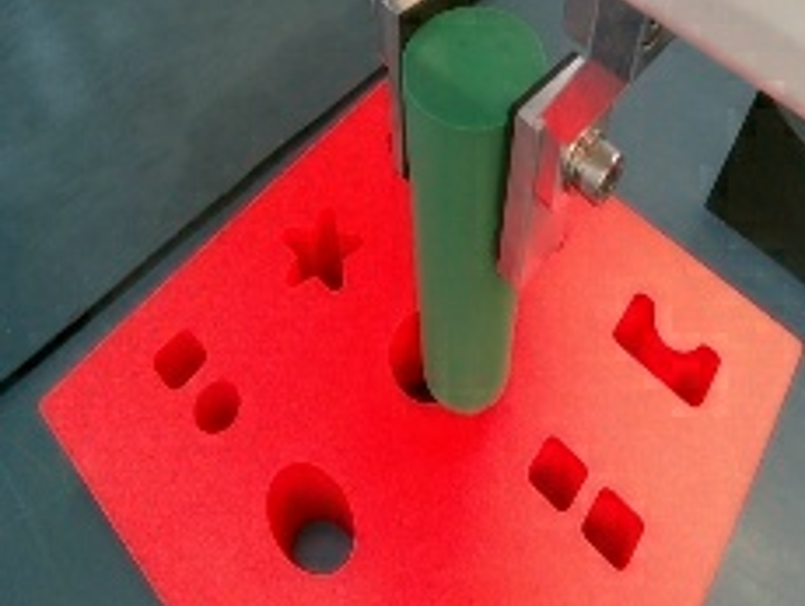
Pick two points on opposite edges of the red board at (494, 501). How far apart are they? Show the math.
True size ≈ 24.2 cm
Edge pixels: (121, 325), (700, 598)
Size in the image = sqrt((700 - 121)^2 + (598 - 325)^2) = 640 px
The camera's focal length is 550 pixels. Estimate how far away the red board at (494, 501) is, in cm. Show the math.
Distance from the camera = focal length * true size / size in the image = 550 * 24.2 / 640 = 20.8 cm
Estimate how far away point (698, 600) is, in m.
0.191
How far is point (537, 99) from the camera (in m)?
0.113
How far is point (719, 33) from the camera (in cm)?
6.5
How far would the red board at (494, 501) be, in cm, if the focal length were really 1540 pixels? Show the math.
Distance from the camera = focal length * true size / size in the image = 1540 * 24.2 / 640 = 58.2 cm
